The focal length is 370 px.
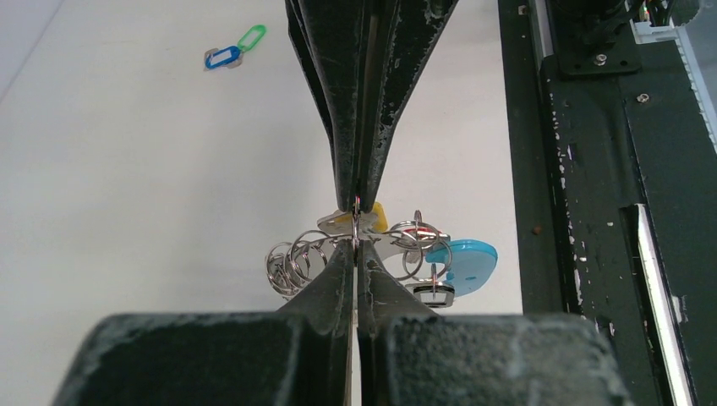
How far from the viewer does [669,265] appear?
27.5 centimetres

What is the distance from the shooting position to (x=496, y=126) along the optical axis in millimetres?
356

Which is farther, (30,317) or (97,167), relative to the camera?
(97,167)

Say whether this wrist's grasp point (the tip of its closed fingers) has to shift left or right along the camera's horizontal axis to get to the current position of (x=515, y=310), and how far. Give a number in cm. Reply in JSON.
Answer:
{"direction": "right", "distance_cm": 12.3}

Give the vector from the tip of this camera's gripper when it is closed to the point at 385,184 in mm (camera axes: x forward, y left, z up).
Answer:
(203, -25, 38)

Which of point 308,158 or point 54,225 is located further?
point 54,225

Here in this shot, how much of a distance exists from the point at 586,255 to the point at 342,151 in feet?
0.846

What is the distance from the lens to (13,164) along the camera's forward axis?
0.462 meters

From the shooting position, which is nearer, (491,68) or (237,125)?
(491,68)

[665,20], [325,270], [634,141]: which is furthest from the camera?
[665,20]

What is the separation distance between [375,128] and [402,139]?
26.2cm

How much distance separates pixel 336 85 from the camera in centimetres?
10.6

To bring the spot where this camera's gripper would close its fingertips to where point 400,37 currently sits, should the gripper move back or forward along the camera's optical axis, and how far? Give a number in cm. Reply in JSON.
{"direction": "back", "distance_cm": 5.1}

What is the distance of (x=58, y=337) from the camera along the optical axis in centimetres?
34.8

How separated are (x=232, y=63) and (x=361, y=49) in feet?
1.394

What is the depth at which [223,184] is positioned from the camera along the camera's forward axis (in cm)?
38.9

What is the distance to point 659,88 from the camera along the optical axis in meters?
0.337

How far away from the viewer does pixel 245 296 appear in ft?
1.085

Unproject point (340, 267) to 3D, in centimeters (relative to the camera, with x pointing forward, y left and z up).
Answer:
(11.1, 0.6, -1.9)

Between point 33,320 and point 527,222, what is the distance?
48.5 cm

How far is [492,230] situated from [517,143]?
9.6 cm

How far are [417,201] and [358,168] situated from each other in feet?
0.715

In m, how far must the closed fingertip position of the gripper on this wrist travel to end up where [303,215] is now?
0.212

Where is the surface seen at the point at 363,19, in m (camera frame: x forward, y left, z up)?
(0.094, 0.000, 0.049)

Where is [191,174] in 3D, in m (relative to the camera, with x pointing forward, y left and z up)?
(0.403, 0.189, 0.035)

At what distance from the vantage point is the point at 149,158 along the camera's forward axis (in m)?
0.425

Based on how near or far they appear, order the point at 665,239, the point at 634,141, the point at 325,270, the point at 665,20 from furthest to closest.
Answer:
the point at 665,20, the point at 634,141, the point at 665,239, the point at 325,270
